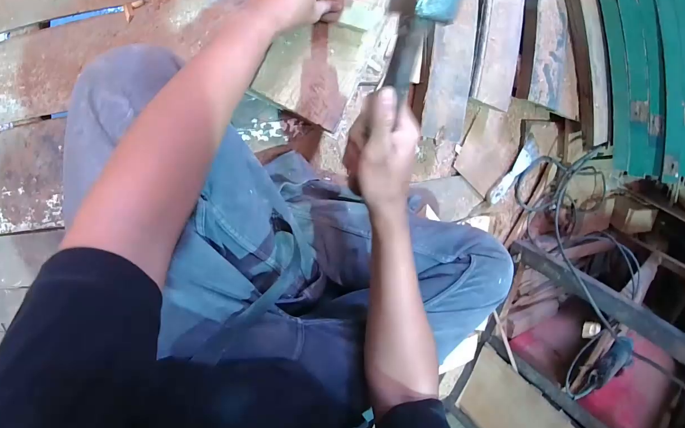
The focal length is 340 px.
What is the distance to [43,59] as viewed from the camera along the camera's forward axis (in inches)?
12.38

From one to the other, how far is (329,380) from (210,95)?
13.27 inches

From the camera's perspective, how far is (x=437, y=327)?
45.5 cm

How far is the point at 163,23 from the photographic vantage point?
37.5 cm

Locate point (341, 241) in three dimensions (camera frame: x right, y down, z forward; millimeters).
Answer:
(-2, 39, 482)

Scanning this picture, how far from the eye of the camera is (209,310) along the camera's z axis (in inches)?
12.17

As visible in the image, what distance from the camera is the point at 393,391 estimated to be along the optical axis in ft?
1.096

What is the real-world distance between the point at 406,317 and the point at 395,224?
0.099 m

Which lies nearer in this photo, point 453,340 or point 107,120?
point 107,120

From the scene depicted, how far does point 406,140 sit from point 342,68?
19.1cm

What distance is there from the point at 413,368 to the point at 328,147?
1.165 ft

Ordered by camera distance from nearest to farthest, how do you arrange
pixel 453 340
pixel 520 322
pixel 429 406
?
1. pixel 429 406
2. pixel 453 340
3. pixel 520 322

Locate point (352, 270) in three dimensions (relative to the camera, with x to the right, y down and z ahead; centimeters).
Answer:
(1.5, 8.0, 49.0)

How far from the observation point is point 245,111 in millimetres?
477

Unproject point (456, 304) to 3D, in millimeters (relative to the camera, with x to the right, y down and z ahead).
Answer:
(160, 127, 451)

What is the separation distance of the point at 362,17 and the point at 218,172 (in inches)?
10.66

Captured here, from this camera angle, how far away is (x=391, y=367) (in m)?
0.338

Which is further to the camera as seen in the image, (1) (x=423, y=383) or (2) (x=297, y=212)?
(2) (x=297, y=212)

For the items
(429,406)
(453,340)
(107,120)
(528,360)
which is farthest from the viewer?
(528,360)

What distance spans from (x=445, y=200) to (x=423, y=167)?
0.315ft

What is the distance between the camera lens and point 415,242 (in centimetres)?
46.2

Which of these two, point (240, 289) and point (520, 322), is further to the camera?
point (520, 322)

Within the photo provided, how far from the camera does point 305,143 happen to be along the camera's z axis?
529 mm
